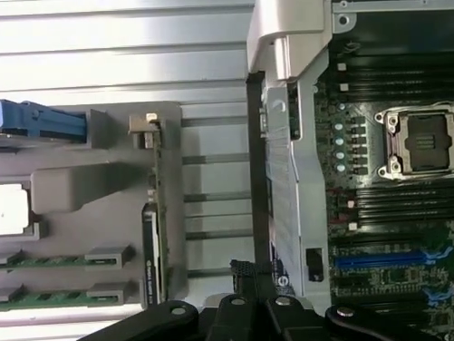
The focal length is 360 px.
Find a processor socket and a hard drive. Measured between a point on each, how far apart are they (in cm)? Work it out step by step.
Processor socket: at (424, 141), depth: about 36.3 cm
Hard drive: at (32, 119), depth: about 24.0 cm
Gap in the image plane: about 33.1 cm
Depth gap = 36.3 - 24.0 = 12.3 cm
Total distance = sqrt(gap in the image plane^2 + depth gap^2) = sqrt(33.1^2 + 12.3^2) = 35.3 cm
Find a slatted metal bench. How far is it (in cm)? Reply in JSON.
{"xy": [99, 10], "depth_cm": 38.0}
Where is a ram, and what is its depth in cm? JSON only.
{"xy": [52, 263], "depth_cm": 34.8}
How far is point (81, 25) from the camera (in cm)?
37.9
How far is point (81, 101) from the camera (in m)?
0.376
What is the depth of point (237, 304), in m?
0.105
